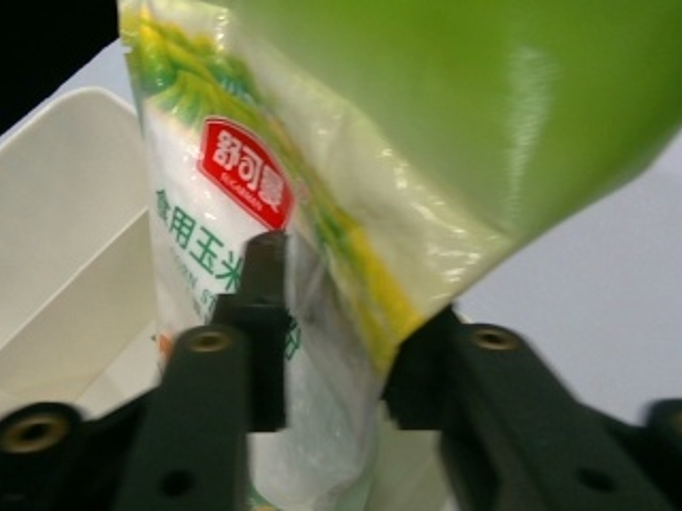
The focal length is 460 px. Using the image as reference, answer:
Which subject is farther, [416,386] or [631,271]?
[631,271]

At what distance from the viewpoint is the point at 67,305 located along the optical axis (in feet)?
0.665

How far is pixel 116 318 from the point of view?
230mm

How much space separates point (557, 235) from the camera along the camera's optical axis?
0.242m

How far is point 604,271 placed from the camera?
0.229 meters

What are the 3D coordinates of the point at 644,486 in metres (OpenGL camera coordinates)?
(0.031, -0.024, -0.050)

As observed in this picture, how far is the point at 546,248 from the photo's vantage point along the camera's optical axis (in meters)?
0.239

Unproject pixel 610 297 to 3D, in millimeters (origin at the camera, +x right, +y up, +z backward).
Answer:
(122, -19, -222)

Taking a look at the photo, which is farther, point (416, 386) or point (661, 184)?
point (661, 184)

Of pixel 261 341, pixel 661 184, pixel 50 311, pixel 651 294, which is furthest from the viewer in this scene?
pixel 661 184

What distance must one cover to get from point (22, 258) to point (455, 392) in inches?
9.68

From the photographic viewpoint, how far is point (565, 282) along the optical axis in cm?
22.9

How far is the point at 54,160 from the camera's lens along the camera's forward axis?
223mm

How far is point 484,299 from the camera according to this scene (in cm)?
23.2

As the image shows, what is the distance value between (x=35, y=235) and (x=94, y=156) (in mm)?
53

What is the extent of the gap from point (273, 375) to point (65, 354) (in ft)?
0.616
